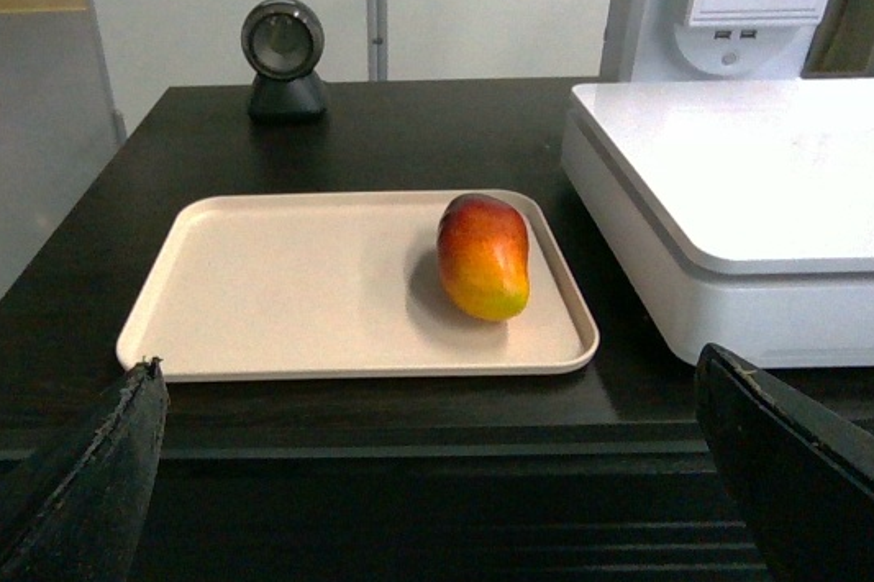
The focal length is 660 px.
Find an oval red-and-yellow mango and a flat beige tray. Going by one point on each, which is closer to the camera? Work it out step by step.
Oval red-and-yellow mango: at (486, 253), depth ≈ 42.4 cm
Flat beige tray: at (273, 286), depth ≈ 49.0 cm
Depths: 42.4 < 49.0
Answer: oval red-and-yellow mango
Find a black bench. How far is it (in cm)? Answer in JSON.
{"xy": [353, 133], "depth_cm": 73.2}
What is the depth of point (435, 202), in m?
0.582
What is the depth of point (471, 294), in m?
0.419
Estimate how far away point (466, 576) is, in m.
0.413
